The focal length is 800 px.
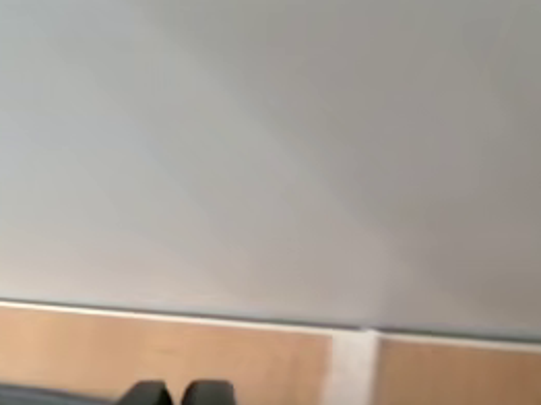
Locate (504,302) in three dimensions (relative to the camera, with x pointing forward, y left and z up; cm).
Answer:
(16.3, -4.8, -2.1)

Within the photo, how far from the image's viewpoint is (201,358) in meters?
0.21

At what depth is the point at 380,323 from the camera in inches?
7.48

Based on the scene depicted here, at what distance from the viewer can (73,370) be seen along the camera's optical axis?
222 millimetres

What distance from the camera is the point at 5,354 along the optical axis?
23.5cm

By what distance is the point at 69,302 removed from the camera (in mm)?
230

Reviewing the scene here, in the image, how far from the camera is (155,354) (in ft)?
0.70

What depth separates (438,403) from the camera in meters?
0.18

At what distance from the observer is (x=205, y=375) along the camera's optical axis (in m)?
0.20

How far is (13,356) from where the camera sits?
23.3cm

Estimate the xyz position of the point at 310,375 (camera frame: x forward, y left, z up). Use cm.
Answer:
(19.3, -1.0, -4.1)
